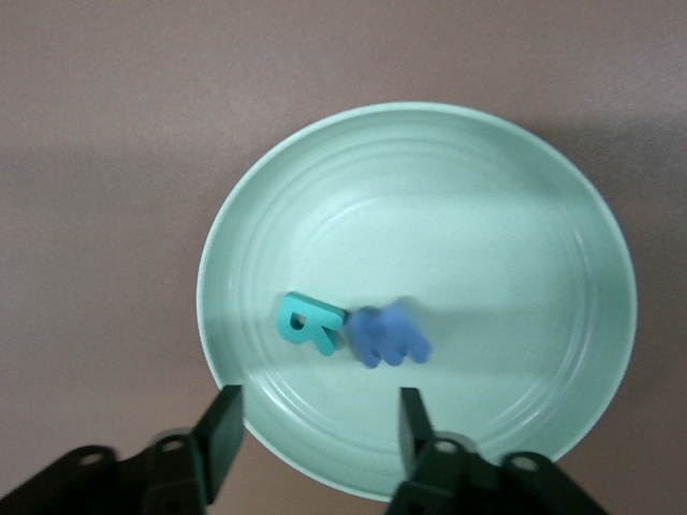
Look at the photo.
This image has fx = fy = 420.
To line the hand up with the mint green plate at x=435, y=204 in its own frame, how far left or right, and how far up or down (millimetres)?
Right by 52 mm; up by 86 mm.
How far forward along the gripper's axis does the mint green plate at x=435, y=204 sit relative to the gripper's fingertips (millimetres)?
40 mm.
